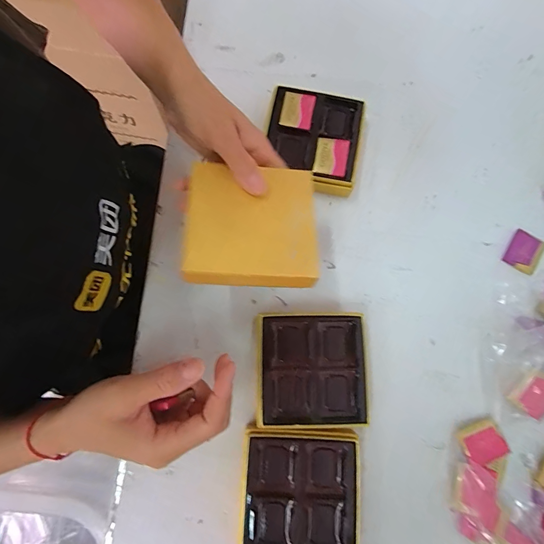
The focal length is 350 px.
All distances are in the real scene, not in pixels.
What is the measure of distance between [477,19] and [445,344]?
39.3 cm

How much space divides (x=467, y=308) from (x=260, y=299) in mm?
205

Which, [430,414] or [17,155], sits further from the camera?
[17,155]

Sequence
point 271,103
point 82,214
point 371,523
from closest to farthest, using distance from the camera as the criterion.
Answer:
point 371,523 < point 271,103 < point 82,214

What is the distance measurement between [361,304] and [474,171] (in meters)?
0.19

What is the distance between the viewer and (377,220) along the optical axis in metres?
0.36

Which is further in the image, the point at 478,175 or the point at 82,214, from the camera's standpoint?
the point at 82,214

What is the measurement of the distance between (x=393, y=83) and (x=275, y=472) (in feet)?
1.38

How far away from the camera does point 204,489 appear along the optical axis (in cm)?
30.7

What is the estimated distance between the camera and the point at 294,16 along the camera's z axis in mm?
418

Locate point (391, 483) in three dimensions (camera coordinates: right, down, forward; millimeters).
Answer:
(109, 193, 317)

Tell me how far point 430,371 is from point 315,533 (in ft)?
0.57

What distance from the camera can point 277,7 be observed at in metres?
0.42

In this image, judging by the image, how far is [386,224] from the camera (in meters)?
0.36

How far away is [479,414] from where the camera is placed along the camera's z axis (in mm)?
322

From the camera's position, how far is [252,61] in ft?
1.31

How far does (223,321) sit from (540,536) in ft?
1.10

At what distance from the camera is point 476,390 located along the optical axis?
1.070 feet

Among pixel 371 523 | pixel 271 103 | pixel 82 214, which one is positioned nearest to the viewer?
pixel 371 523

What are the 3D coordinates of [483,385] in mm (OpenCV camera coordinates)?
(199, 107, 326)

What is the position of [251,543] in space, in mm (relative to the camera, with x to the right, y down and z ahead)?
(-16, 217, 277)

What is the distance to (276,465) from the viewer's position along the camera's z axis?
29.4 cm
